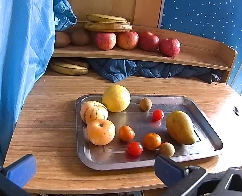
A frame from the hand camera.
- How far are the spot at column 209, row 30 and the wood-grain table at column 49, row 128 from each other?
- Just about 66.0 cm.
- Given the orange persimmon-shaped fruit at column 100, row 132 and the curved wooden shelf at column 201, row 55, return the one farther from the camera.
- The curved wooden shelf is farther.
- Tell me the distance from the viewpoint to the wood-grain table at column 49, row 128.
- Around 31.7 cm.
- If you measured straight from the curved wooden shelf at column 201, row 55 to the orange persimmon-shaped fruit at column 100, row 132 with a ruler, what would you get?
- Estimated: 53.2 cm.
